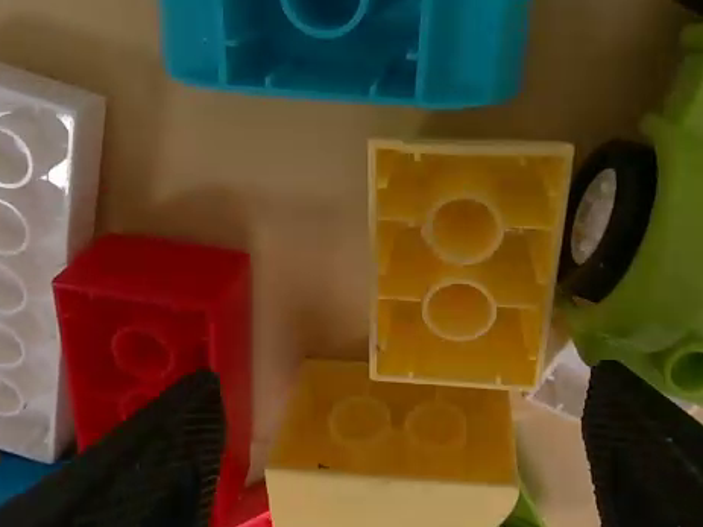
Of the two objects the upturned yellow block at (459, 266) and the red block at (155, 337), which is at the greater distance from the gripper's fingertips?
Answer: red block
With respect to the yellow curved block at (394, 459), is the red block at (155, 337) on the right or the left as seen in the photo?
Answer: left
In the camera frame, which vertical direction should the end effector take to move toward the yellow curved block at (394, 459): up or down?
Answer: down
